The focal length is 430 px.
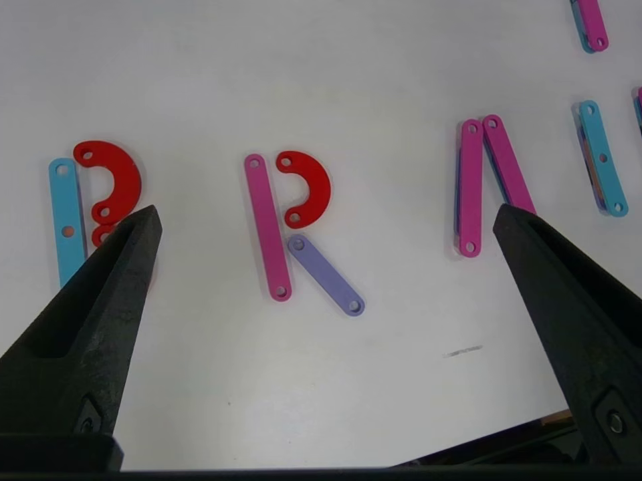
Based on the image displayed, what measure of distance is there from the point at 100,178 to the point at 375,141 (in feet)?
0.80

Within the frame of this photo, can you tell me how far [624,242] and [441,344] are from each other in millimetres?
217

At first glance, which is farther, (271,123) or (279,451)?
(271,123)

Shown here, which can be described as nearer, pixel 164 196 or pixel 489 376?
pixel 164 196

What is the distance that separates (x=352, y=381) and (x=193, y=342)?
0.445 feet

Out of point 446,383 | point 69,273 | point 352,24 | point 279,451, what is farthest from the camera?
point 352,24

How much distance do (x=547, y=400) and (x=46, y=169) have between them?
47.8 cm

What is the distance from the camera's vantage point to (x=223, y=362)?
1.142ft

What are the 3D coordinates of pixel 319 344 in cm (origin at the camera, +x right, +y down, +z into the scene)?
(-0.2, 8.7, 36.5)

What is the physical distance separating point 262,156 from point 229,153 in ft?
0.10

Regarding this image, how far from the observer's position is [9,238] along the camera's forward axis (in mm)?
331

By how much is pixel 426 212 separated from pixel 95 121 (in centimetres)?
30.2

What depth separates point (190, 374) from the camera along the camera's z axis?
0.34m

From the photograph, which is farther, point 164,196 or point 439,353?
point 439,353

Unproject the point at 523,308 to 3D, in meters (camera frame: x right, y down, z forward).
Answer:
(0.185, 0.063, 0.404)

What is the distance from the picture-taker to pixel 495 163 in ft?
1.36

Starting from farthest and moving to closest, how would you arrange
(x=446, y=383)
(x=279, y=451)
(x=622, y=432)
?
(x=446, y=383)
(x=279, y=451)
(x=622, y=432)

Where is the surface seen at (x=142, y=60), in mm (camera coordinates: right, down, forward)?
(-158, -160, 373)

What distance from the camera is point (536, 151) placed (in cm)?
43.3

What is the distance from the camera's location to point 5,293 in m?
0.32

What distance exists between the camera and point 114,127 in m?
0.36

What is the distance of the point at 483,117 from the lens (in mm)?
427

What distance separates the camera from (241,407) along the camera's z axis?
0.35 metres
